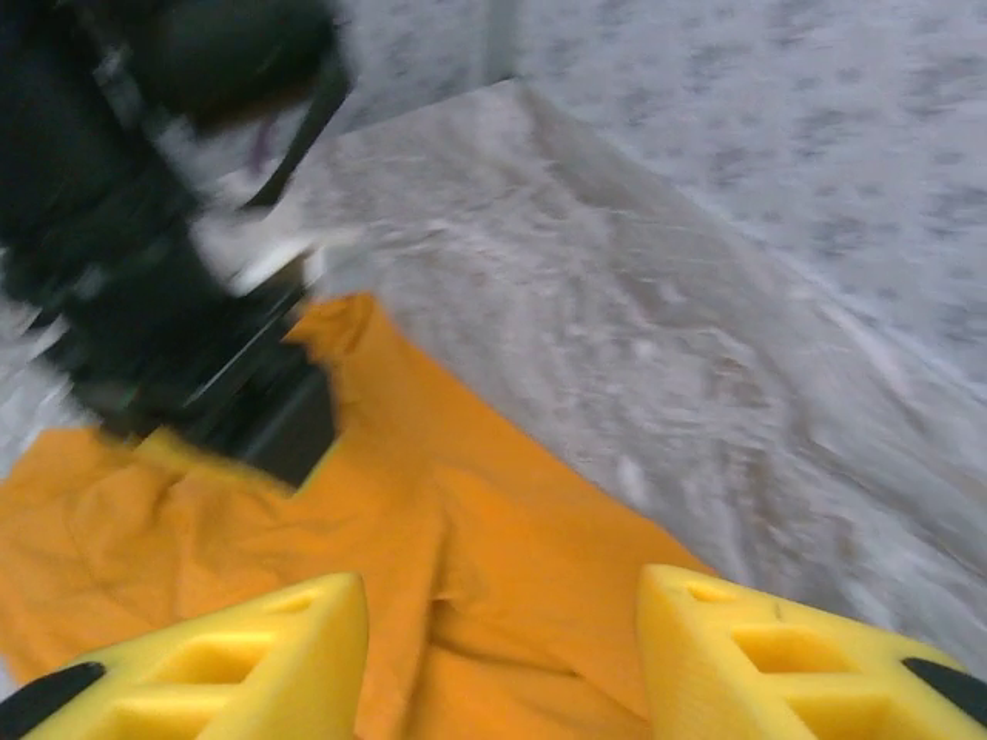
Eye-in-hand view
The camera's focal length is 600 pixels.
Query: How far in front of the end effector tip, along its axis, is the shirt at pixel column 463, row 571 (cm)? A rough figure will do.
Result: Approximately 18 cm.
Query: Give the lateral move that would center the gripper on the shirt at pixel column 463, row 571. In cm, please. A rough figure will do.
Result: Left 2 cm.
